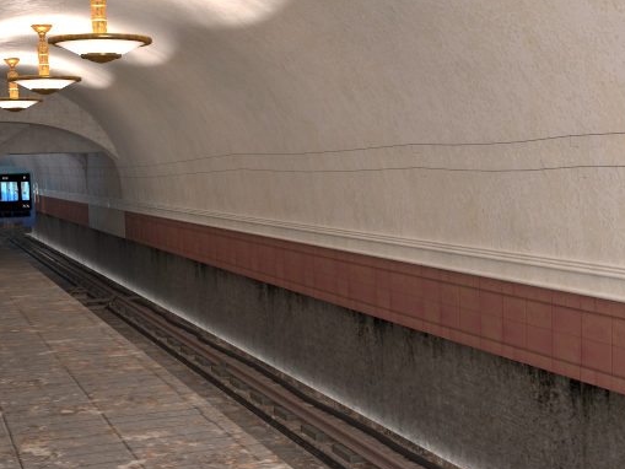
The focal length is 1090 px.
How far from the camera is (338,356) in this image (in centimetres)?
1352

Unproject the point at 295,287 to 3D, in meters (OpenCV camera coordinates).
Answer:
(-0.23, 0.72, 14.63)

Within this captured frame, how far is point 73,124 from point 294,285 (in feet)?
39.2

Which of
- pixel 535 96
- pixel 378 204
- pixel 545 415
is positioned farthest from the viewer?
pixel 378 204

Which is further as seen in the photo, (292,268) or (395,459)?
(292,268)

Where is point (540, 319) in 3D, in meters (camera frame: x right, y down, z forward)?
(1.86, 0.70, 8.81)

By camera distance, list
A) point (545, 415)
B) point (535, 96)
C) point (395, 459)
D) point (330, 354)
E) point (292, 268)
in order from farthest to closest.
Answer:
point (292, 268) > point (330, 354) > point (395, 459) > point (545, 415) > point (535, 96)

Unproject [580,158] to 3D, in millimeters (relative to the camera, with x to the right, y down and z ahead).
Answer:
(1962, -552, 7962)

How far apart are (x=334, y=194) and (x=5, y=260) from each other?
1365cm

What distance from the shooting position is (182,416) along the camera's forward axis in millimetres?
8830

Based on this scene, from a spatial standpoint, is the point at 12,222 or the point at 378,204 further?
the point at 12,222

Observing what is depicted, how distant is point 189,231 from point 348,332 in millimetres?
7597

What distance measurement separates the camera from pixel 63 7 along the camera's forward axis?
13.8 meters

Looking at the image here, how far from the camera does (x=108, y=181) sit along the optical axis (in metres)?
28.2

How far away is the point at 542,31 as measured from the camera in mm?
7568

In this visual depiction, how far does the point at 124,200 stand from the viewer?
85.6 feet

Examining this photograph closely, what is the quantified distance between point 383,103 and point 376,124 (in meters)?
0.47

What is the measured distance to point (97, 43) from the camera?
34.6 feet

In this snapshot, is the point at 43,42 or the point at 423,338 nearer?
the point at 423,338

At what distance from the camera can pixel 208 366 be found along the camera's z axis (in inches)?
650

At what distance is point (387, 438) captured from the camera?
11.6 metres

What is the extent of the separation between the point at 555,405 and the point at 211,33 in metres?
6.47

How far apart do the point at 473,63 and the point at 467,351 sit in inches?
116
